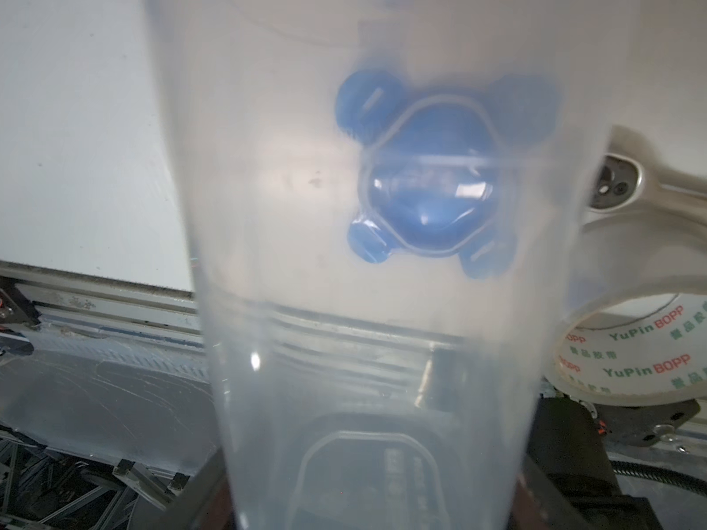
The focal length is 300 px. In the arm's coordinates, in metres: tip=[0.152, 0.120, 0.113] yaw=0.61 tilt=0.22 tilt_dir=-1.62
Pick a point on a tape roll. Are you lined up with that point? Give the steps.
Tape roll: pixel (658, 344)
Going straight down, the gripper lands at: (389, 246)
Error right in the image: about 0.158 m
Error up in the image: about -0.040 m
Image right, in the arm's axes = (cos(yaw), sin(yaw)) = (cos(0.61), sin(0.61)) = (0.820, 0.573)
Image up, in the arm's axes = (-sin(yaw), cos(yaw)) = (-0.573, 0.820)
Move = error right * image right + error up * image up = 0.158 * (0.820, 0.573) + (-0.040) * (-0.573, 0.820) = (0.152, 0.058) m
Target = tip + move = (0.152, 0.120) + (0.152, 0.058) = (0.304, 0.178) m
Length of the move = sqrt(0.152^2 + 0.058^2) = 0.163 m
Lined up (within 0.02 m)? 0.163 >= 0.02, so no
